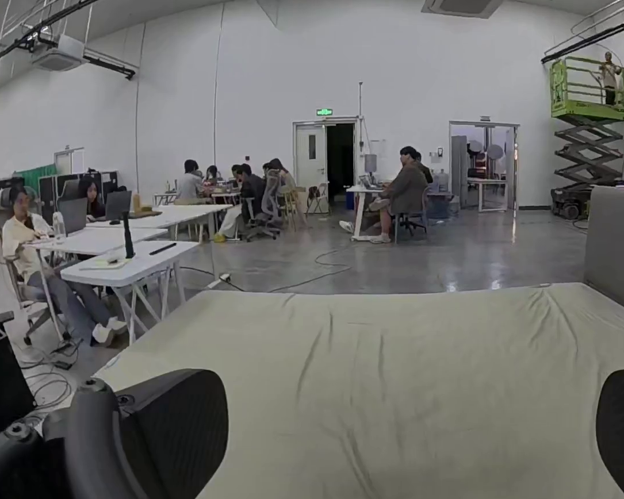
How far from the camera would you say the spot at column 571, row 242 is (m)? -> approx. 3.58m
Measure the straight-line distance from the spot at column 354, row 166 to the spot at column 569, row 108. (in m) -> approx. 4.74m
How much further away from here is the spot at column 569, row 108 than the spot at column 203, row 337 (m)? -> approx. 3.27m
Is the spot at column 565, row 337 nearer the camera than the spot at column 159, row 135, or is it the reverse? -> the spot at column 565, row 337
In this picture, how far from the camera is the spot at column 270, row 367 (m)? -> approx. 1.00m
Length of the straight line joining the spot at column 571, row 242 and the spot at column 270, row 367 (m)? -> approx. 4.56m
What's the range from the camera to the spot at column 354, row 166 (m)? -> approx. 7.03m
